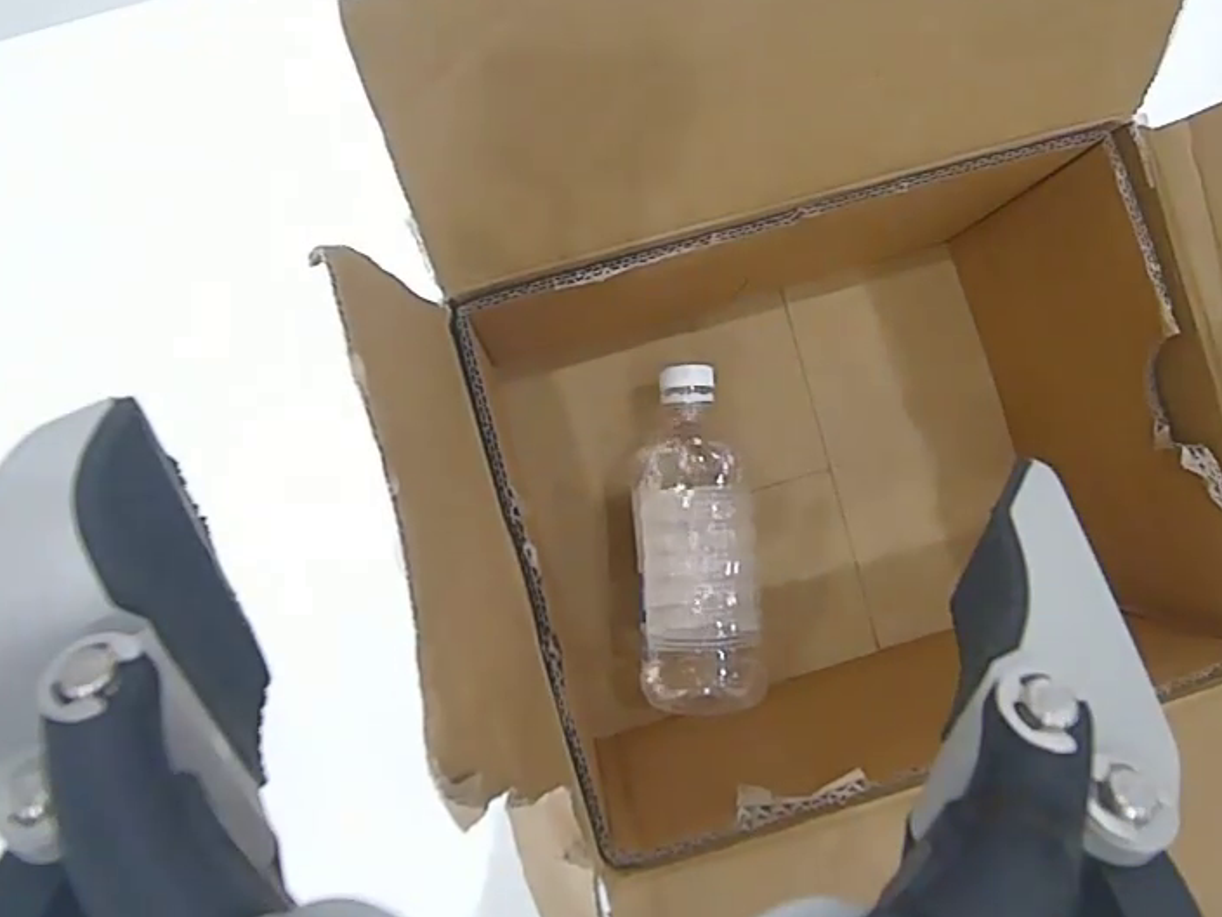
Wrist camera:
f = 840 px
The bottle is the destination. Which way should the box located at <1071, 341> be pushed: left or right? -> left
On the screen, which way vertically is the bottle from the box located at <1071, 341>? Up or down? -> down
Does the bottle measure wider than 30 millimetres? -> Yes
